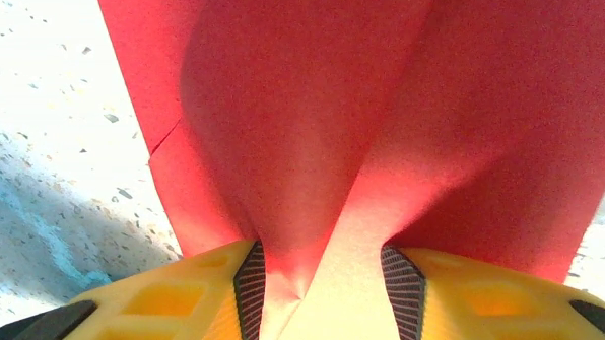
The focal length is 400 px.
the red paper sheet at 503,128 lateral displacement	Right 2.8 centimetres.
